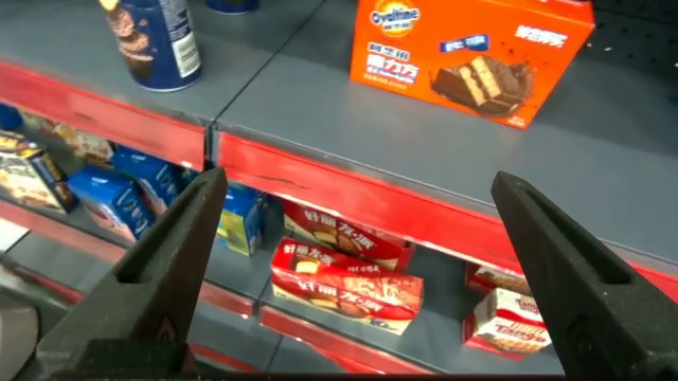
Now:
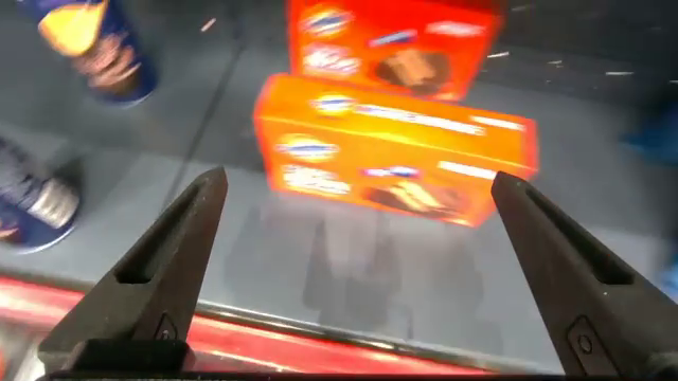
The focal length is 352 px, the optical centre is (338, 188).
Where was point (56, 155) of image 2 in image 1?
hidden
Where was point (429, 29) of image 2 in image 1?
out of view
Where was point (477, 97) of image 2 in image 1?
hidden
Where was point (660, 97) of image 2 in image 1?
out of view
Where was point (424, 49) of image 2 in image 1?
out of view
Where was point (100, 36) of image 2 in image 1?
out of view
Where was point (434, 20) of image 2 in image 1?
out of view
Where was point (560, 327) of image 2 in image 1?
on the gripper
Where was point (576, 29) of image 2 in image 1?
out of view
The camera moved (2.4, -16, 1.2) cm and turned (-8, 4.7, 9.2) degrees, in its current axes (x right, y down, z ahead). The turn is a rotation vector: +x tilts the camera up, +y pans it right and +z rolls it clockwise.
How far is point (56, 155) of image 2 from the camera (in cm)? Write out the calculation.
In image 1: hidden, so can't triangulate
Estimated depth ≈ 32.6 cm
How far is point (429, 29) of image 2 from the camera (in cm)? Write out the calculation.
In image 1: out of view, so can't triangulate
Estimated depth ≈ 30.6 cm
